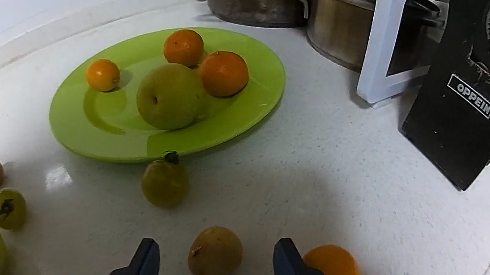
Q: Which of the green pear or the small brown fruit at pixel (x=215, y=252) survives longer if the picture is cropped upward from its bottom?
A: the green pear
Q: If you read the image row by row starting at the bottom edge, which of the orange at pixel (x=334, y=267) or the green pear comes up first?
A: the orange
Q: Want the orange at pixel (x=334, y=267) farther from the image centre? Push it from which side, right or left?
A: left
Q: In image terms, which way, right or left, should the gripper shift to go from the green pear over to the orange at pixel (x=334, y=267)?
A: right
